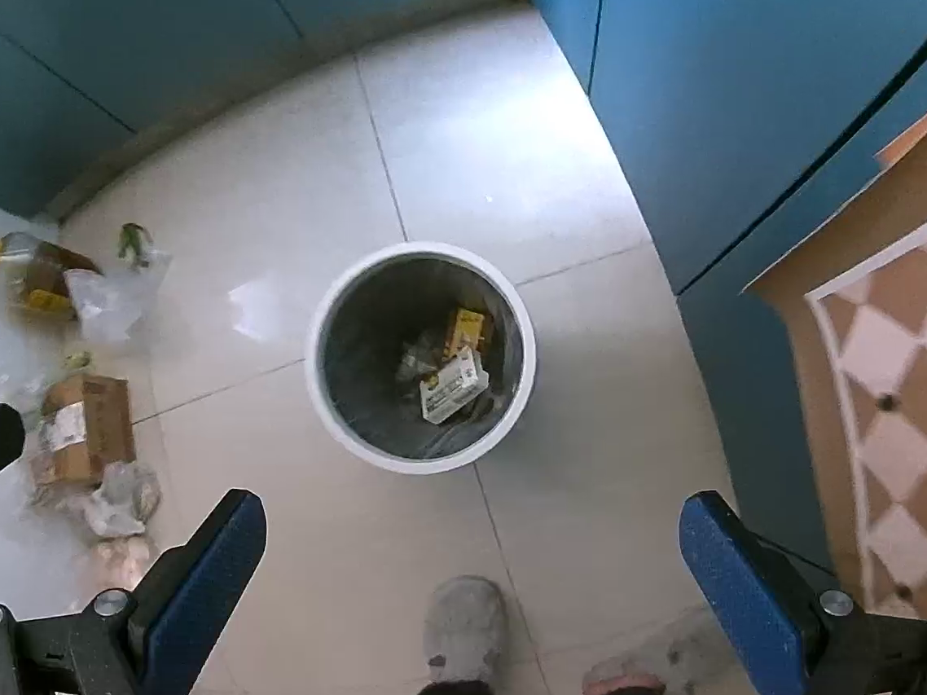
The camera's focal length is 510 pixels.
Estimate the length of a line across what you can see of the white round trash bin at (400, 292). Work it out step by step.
True size ≈ 23.9 cm
Edge pixels: (308, 336), (533, 381)
Size in the image = √((533 − 308)² + (381 − 336)²) = 229 px
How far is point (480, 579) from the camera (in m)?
0.654
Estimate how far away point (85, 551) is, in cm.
69.1
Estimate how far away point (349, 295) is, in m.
0.548
